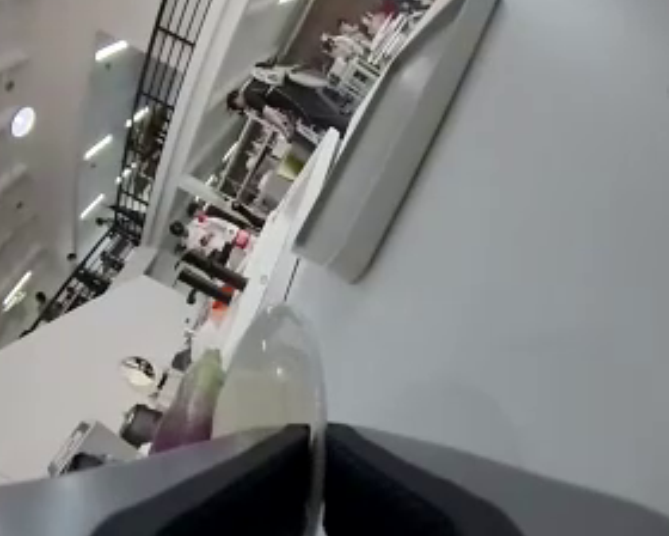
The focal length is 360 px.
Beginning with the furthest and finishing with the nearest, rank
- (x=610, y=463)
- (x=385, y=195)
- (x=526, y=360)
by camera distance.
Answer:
1. (x=385, y=195)
2. (x=526, y=360)
3. (x=610, y=463)

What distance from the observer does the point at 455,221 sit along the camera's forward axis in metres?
0.24

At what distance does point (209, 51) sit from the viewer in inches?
181.67

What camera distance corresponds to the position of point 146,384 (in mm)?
4453

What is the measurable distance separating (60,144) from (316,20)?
4.52 metres

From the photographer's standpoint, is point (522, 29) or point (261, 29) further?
point (261, 29)

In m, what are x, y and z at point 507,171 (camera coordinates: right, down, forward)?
(0.108, -0.059, 0.210)

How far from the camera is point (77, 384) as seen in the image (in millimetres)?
4009

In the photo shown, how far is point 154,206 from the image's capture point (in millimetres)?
5736

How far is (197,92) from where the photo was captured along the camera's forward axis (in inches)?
195.33

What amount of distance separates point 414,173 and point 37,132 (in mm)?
6652

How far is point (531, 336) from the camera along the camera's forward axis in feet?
0.48

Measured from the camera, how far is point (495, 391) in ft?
0.49

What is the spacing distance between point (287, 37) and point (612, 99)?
599.6cm

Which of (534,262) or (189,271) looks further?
(189,271)

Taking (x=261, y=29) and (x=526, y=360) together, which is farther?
(x=261, y=29)

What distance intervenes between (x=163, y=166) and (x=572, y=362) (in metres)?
6.28

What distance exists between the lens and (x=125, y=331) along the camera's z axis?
190.67 inches

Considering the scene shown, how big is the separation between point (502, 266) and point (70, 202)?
7249 millimetres

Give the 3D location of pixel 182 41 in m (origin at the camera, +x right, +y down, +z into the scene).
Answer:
(-2.230, -3.342, 4.525)

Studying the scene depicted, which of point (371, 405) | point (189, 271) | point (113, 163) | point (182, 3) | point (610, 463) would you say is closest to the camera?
point (610, 463)

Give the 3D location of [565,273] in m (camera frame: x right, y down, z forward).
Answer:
(0.099, 0.003, 0.142)

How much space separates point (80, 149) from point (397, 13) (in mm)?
5261
